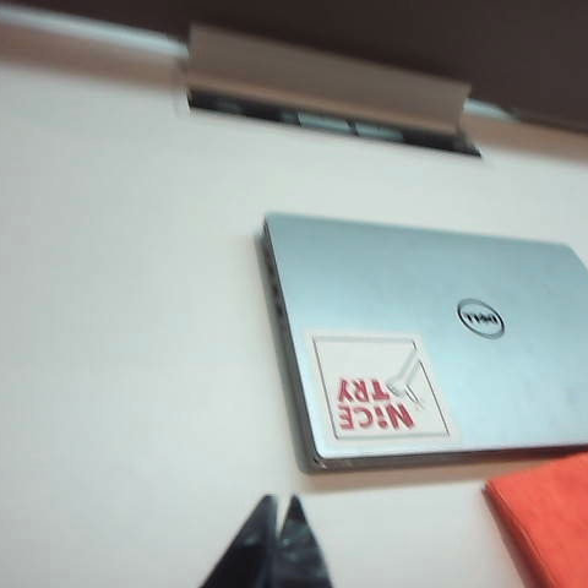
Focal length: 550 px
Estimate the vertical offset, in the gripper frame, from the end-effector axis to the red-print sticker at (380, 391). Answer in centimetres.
15 cm down
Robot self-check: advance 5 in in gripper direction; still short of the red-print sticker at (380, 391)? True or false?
true
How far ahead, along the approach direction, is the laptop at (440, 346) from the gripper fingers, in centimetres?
28 cm
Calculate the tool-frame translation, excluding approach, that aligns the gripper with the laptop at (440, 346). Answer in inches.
3 in to the right, then 6 in down
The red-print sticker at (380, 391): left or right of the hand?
right
